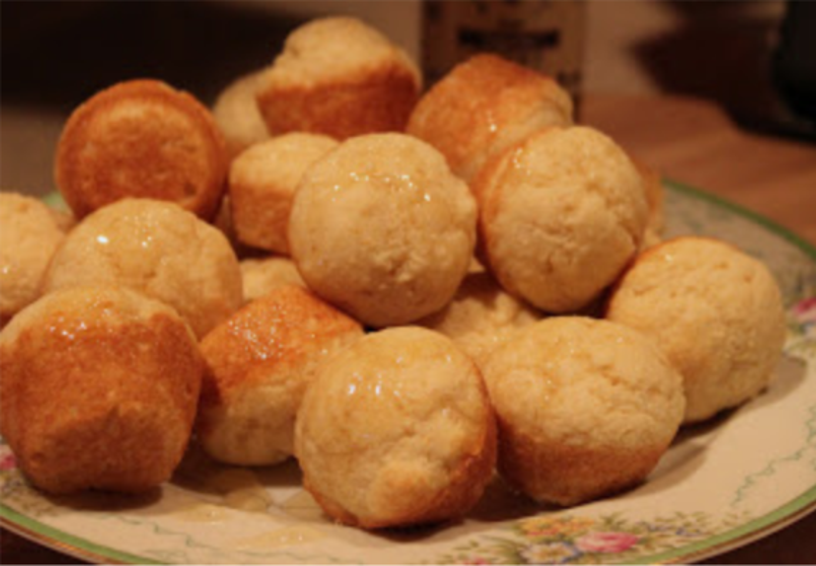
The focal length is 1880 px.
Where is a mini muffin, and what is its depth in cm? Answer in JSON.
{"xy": [396, 431], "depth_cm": 40.8}
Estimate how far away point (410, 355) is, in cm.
42.0
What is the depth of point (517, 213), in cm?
46.2
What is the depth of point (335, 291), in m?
0.457
